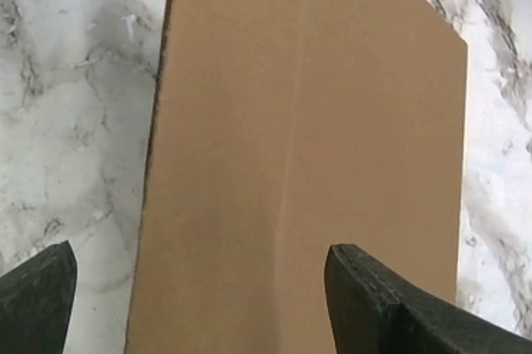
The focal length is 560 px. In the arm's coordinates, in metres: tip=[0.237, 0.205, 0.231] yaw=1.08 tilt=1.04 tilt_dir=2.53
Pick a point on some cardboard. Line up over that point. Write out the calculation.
Cardboard: pixel (310, 124)
Going straight down, the gripper lands at: (187, 256)
Offset right in the picture ≈ 0.053 m
Offset up in the picture ≈ 0.052 m
Picture right, in the arm's axes = (cos(yaw), sin(yaw)) = (cos(1.08), sin(1.08)) = (0.471, 0.882)
Picture up, in the arm's axes = (-sin(yaw), cos(yaw)) = (-0.882, 0.471)
Move = offset right × picture right + offset up × picture up = 0.053 × (0.471, 0.882) + 0.052 × (-0.882, 0.471) = (-0.021, 0.071) m
Goal = tip + move = (0.237, 0.205) + (-0.021, 0.071) = (0.216, 0.276) m
Distance to move = √((-0.021)² + 0.071²) = 0.074 m
Lined up to begin with (within 0.02 m)? 0.074 ≥ 0.02, so no
